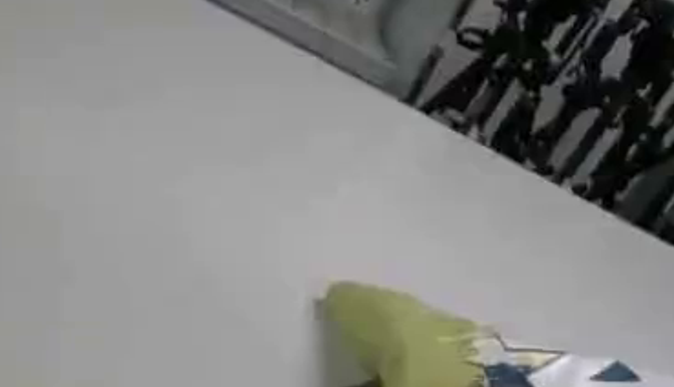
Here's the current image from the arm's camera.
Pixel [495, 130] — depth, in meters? Around 1.147 m.
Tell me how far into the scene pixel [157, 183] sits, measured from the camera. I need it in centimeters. Around 28.0 cm.
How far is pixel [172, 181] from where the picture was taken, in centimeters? Somewhere near 28.7 cm.
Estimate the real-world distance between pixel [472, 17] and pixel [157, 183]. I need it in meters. Around 1.335 m, point to point.
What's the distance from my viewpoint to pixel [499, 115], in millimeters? Maybe 1164 mm.
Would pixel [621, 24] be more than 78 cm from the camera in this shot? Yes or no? Yes
